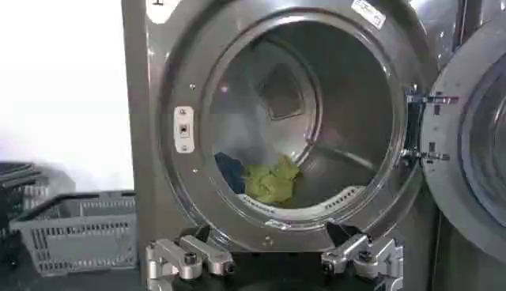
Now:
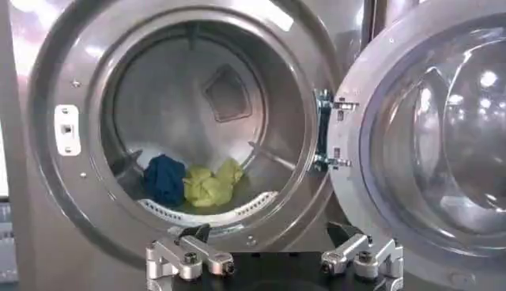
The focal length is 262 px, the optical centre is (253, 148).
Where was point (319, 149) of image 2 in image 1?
[406, 144]
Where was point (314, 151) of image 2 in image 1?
[402, 145]
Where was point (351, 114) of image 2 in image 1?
[448, 108]
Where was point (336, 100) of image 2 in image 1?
[432, 95]
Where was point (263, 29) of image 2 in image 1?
[357, 28]
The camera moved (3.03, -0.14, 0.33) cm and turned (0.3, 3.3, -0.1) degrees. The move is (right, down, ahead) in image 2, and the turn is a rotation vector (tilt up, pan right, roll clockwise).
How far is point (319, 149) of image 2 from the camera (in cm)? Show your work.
Match in image 1: (406, 144)
Lens distortion: small
Without the rotation = (406, 144) rotated by (-0.3, -3.3, 0.1) degrees = (386, 146)
Parallax in x = 386 - 319 = 67 px
Pixels from centre = 386 - 253 = 133 px
Depth = (focal length * move right - pixels from centre * move ahead) / parallax = (262 * 3.03 - 133 * 0.33) / 67 = (793.86 - 43.89) / 67 = 749.97 / 67 = 11.2 cm
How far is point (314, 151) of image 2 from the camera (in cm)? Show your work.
Match in image 1: (402, 145)
Lens distortion: small
Without the rotation = (402, 145) rotated by (-0.3, -3.3, 0.1) degrees = (383, 147)
Parallax in x = 383 - 314 = 69 px
Pixels from centre = 383 - 253 = 130 px
Depth = (focal length * move right - pixels from centre * move ahead) / parallax = (262 * 3.03 - 130 * 0.33) / 69 = (793.86 - 42.9) / 69 = 750.96 / 69 = 10.9 cm
